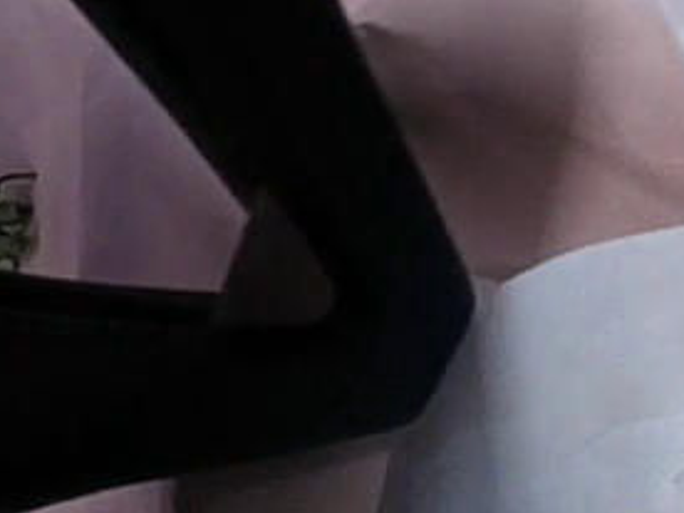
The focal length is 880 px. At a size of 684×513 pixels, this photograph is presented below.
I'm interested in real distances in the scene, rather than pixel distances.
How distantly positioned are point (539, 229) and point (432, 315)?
0.061 meters

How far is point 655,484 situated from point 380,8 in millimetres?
91

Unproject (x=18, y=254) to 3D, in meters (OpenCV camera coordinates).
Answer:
(-0.065, 0.000, 0.170)

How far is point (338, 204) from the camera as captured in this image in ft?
0.222

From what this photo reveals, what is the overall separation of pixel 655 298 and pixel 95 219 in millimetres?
102

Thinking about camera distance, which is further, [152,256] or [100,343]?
[152,256]

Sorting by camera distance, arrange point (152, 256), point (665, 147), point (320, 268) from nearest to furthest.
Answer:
point (320, 268) < point (665, 147) < point (152, 256)

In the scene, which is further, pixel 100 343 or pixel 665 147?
pixel 665 147

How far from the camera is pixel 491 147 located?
0.463 ft

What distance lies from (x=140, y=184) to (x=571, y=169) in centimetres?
7.8

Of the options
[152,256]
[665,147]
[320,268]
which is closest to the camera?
[320,268]

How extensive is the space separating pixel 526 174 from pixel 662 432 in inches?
1.85

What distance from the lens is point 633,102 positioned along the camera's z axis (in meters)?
0.133

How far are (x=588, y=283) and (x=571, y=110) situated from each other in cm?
2.7

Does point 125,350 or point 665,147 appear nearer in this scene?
point 125,350

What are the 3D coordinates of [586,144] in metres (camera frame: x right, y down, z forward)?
(0.039, -0.017, 0.136)

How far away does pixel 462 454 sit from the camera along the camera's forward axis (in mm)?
144

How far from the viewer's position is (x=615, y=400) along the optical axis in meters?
0.135

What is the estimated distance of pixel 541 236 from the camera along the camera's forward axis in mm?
140

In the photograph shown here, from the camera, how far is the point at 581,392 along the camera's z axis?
0.450ft

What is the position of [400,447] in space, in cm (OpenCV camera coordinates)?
(1.0, 3.2, 14.8)

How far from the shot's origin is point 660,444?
0.434 ft

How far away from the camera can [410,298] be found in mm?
80
